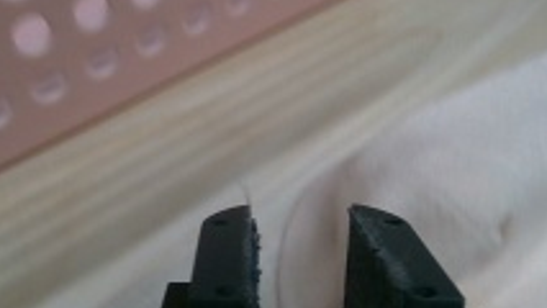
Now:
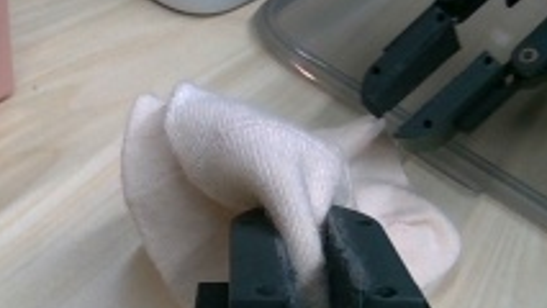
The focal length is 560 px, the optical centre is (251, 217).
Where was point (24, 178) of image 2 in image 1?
[412, 55]
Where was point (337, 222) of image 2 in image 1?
on the gripper
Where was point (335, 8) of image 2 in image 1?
out of view
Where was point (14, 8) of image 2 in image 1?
out of view
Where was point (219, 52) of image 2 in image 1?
out of view
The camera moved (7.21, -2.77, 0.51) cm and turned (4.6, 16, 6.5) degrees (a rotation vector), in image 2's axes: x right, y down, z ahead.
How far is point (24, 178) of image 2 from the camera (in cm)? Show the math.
Match in image 1: (412, 55)
Lens distortion: small
Without the rotation = (412, 55) rotated by (-4.6, -16, -6.5) degrees = (234, 100)
Shift in x = 234 - 24 = 210 px
Pixels from centre = 234 - 251 = -17 px
Depth = (focal length * move right - pixels from centre * move ahead) / shift = (560 * 7.21 - (-17) * 0.51) / 210 = (4037.6 - (-8.67)) / 210 = 4046.27 / 210 = 19.3 cm
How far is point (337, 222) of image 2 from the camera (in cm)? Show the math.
Match in image 1: it moves with the camera, so can't triangulate
Estimated depth: about 9.5 cm
